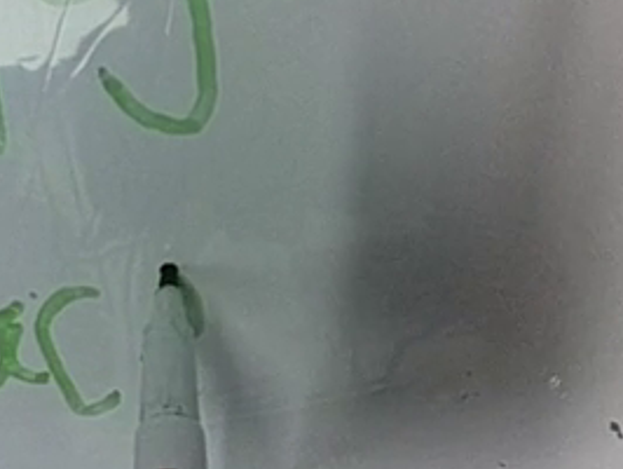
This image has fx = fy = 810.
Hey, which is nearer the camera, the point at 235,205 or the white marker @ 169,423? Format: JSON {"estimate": "white marker @ 169,423"}
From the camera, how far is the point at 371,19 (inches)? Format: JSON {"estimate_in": 4.8}
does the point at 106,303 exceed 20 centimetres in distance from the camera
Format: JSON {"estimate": false}
